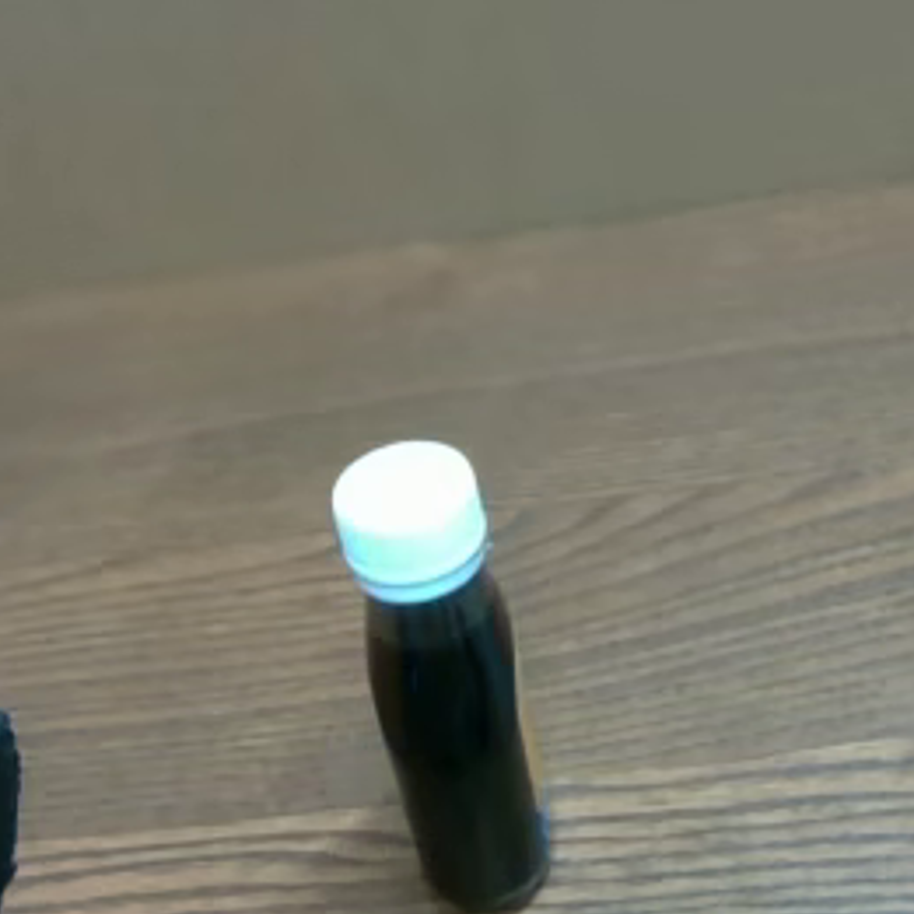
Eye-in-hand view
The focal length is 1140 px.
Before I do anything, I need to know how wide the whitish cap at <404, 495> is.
0.029 meters
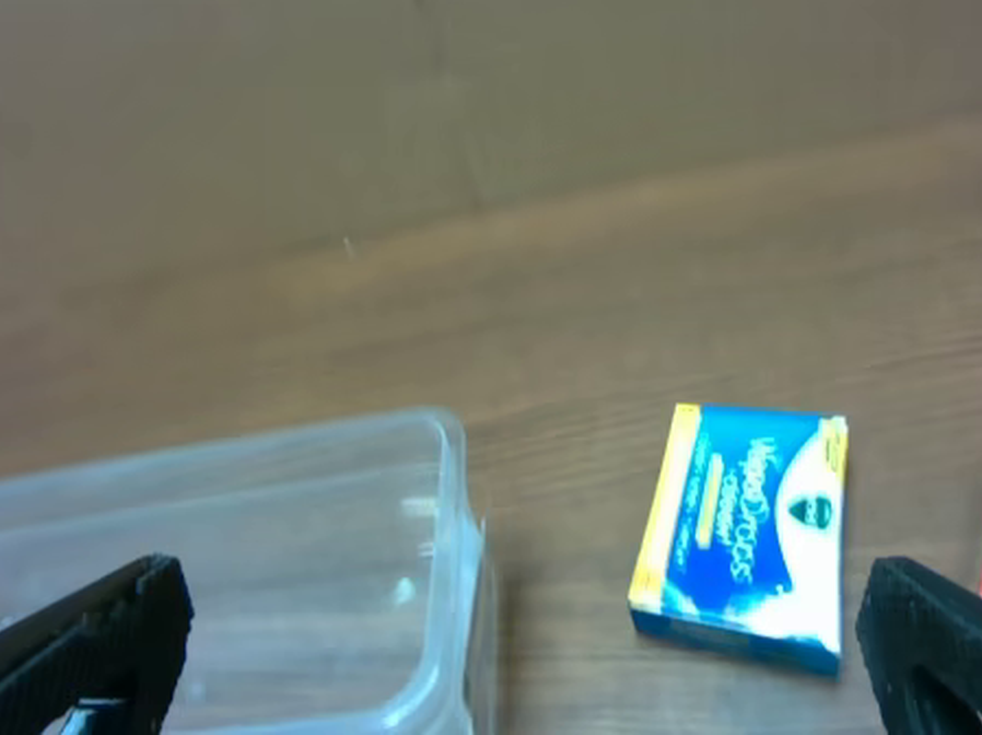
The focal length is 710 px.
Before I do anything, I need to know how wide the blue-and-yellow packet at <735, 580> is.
0.079 meters
